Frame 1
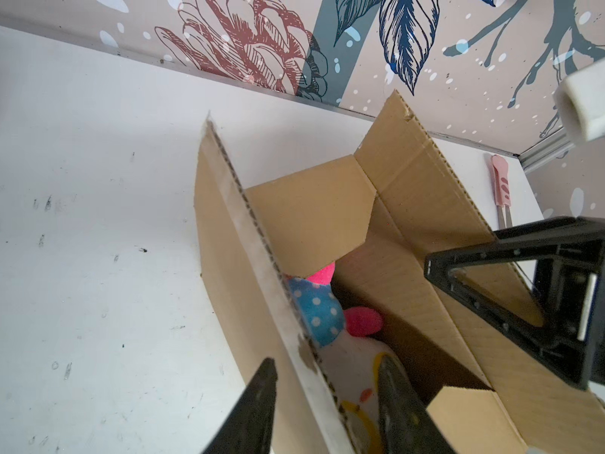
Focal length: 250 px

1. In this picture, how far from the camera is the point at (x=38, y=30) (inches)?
The estimated depth of the point at (x=38, y=30) from the camera is 14 inches.
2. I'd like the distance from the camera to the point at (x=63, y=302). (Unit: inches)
As far as I can tell, the point at (x=63, y=302) is 10 inches from the camera.
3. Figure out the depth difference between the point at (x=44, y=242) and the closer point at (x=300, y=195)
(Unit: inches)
The camera's distance to the point at (x=44, y=242) is greater than its distance to the point at (x=300, y=195) by 4 inches.
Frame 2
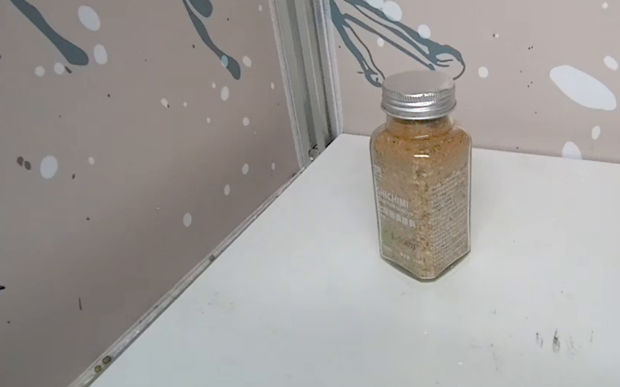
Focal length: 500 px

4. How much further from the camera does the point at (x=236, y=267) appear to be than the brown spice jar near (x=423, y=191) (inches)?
Along the viewing axis, the point at (x=236, y=267) lies beyond the brown spice jar near (x=423, y=191) by 3 inches.
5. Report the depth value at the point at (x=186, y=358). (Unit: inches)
The point at (x=186, y=358) is at a depth of 12 inches.
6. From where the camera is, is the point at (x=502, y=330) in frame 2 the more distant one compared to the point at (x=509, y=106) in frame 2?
No
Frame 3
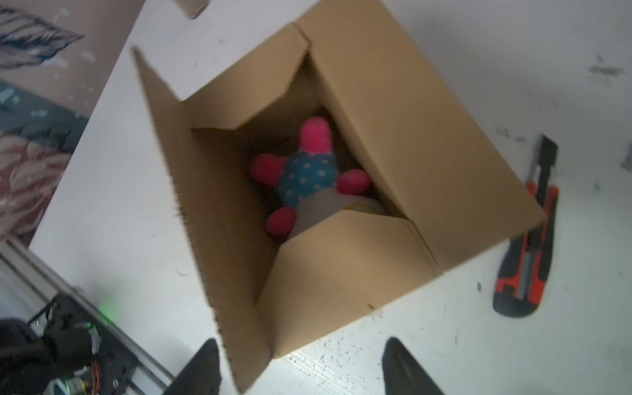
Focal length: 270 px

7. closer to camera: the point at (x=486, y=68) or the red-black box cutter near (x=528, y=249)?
Checking the point at (x=486, y=68) against the red-black box cutter near (x=528, y=249), the one with less depth is the red-black box cutter near (x=528, y=249).
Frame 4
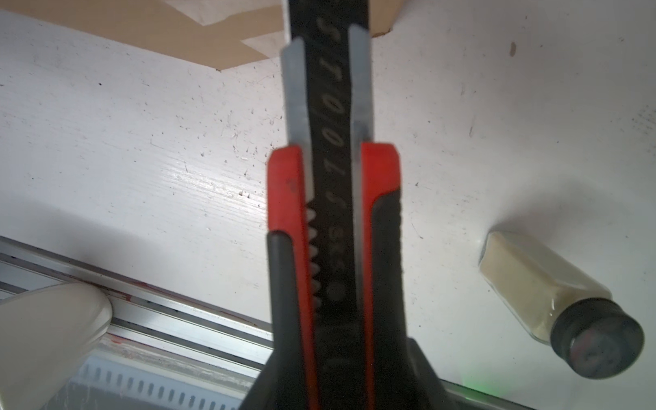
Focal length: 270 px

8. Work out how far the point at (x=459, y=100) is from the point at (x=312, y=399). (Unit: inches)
The actual distance between the point at (x=459, y=100) and the point at (x=312, y=399) is close to 8 inches.
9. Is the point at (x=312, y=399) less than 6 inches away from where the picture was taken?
Yes
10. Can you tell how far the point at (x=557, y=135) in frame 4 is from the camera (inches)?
The z-distance from the camera to the point at (x=557, y=135) in frame 4 is 8 inches.
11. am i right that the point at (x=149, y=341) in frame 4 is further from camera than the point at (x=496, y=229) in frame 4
Yes
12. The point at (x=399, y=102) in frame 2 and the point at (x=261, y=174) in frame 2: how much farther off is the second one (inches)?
How much farther the point at (x=261, y=174) in frame 2 is than the point at (x=399, y=102) in frame 2 from the camera: 10 inches.
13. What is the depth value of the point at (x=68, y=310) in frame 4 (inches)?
Along the camera's viewing axis, the point at (x=68, y=310) in frame 4 is 10 inches out.
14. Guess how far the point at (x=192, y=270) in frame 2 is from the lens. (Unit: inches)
From the lens, the point at (x=192, y=270) in frame 2 is about 18 inches away.
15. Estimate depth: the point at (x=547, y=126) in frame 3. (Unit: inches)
Looking through the camera, the point at (x=547, y=126) in frame 3 is about 13 inches away.
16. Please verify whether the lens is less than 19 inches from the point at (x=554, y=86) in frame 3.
Yes
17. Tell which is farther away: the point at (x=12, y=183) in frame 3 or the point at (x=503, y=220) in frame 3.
Looking at the point at (x=12, y=183) in frame 3 and the point at (x=503, y=220) in frame 3, the one further back is the point at (x=12, y=183) in frame 3.
